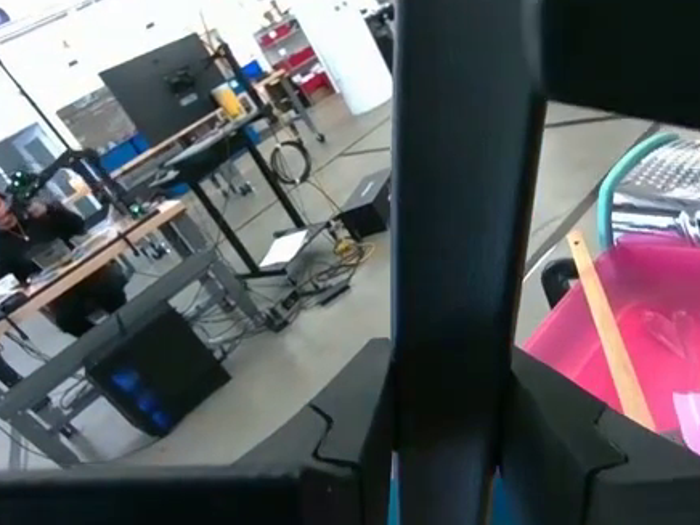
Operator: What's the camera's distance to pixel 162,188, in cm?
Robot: It's about 321.4 cm away.
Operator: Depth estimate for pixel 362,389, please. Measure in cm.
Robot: I'd estimate 8.0 cm.
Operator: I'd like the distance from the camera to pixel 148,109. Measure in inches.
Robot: Estimated at 111.2 in.
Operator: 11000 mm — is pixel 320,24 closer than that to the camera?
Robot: yes
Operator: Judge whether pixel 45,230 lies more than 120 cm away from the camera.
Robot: yes
